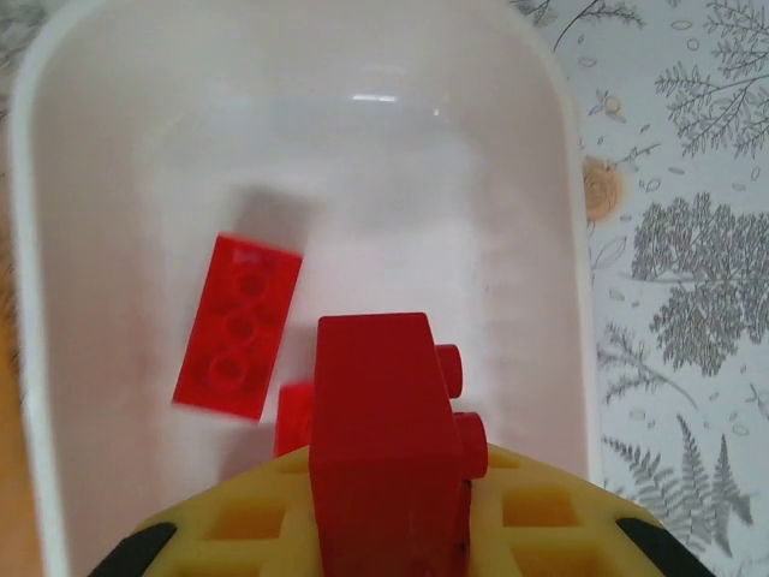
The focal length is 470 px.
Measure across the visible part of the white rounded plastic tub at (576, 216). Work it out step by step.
Actual size: about 16.8 cm
Edge pixels: (19, 291), (587, 259)
Apparent size = sqrt((587 - 19)^2 + (291 - 259)^2) = 569 px
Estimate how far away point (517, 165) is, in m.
0.18
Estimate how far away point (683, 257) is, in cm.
23.2
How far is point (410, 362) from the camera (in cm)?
7.2
